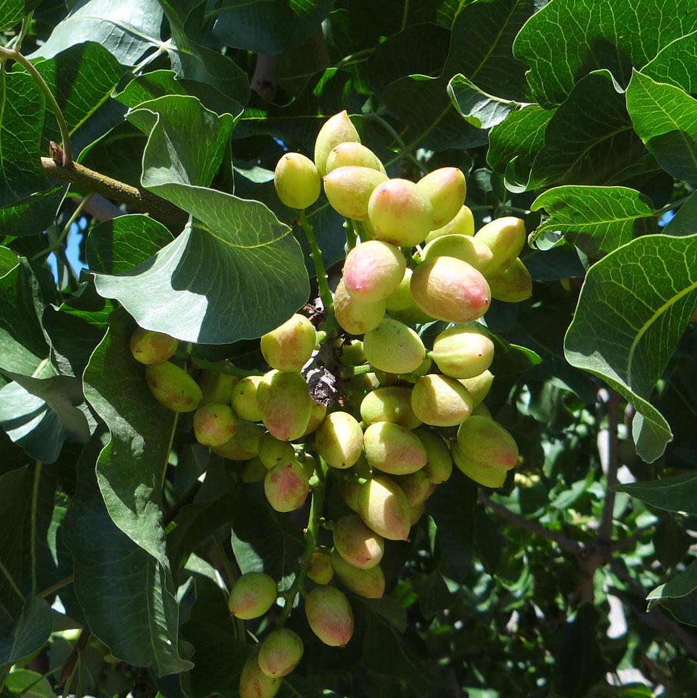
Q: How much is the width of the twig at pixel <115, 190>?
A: 0.6 centimeters
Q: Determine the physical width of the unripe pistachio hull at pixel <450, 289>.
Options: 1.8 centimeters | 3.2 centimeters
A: 1.8 centimeters
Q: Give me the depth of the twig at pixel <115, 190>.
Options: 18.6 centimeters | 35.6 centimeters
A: 35.6 centimeters
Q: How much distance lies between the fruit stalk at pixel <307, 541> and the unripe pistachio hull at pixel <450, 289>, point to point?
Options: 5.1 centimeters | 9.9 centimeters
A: 9.9 centimeters
